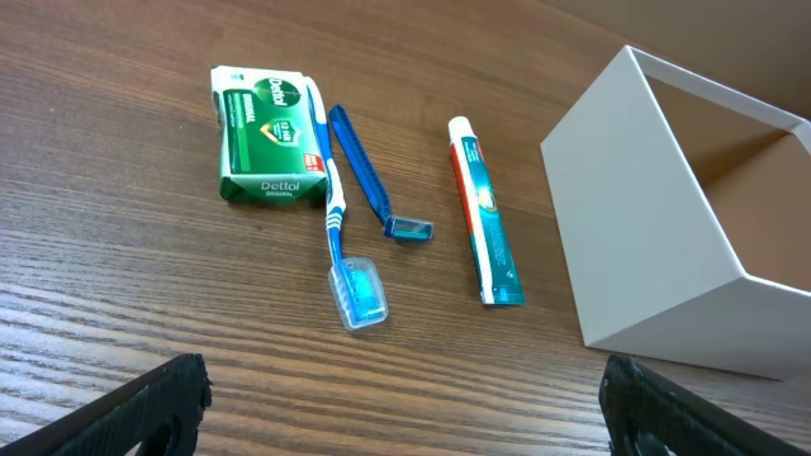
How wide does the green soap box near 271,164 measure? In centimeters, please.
4.9
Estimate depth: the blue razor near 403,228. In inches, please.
9.7
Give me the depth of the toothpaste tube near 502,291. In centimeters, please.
24.8
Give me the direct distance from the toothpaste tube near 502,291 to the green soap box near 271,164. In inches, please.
5.9
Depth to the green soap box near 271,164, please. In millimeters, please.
217
